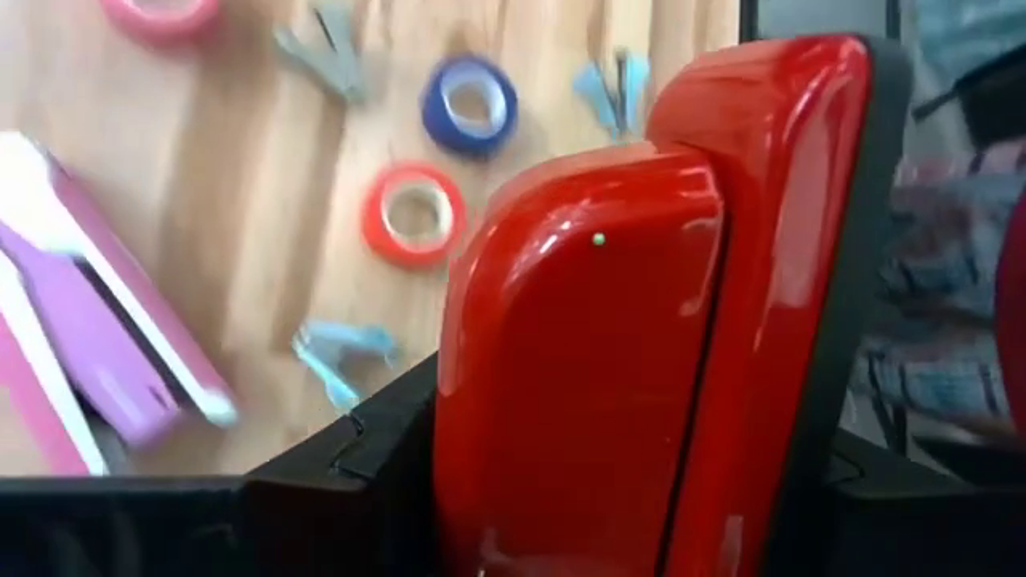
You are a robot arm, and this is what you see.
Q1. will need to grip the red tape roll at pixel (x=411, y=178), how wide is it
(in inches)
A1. 2.4 in

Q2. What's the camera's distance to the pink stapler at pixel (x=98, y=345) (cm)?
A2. 25.3 cm

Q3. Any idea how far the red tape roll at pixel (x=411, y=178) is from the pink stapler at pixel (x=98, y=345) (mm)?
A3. 187 mm

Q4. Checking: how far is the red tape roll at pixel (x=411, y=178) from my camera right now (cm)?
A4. 32.8 cm

